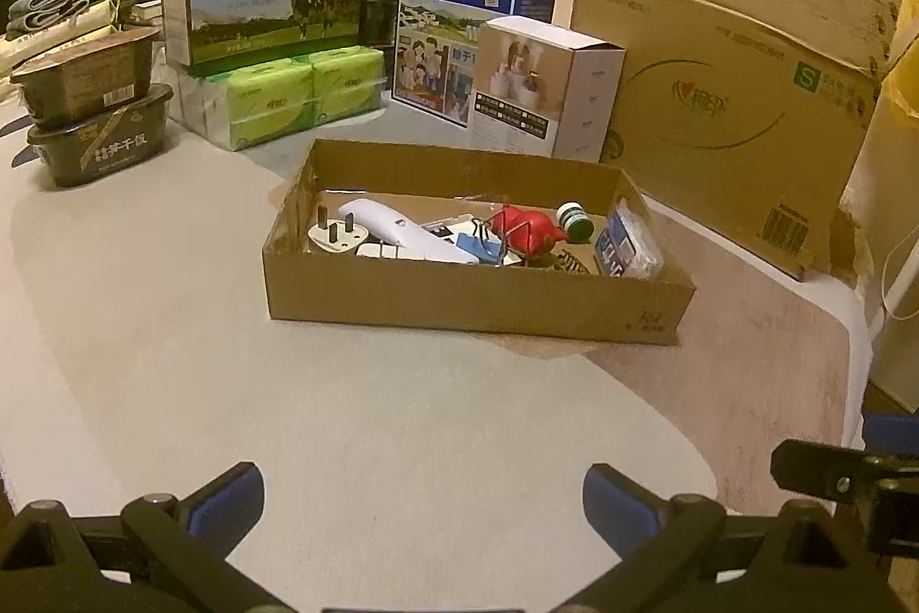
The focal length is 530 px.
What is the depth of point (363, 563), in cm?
27.0
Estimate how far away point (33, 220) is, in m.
0.487
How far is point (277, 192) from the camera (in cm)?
54.8
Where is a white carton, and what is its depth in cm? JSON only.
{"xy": [544, 89], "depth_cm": 52.4}
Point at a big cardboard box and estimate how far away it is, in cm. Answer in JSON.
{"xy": [734, 79], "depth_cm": 46.9}
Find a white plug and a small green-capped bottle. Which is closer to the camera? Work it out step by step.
White plug: pixel (337, 235), depth ≈ 44.3 cm
Small green-capped bottle: pixel (576, 221), depth ≈ 50.2 cm
Depths: 44.3 < 50.2
Closer to the camera: white plug
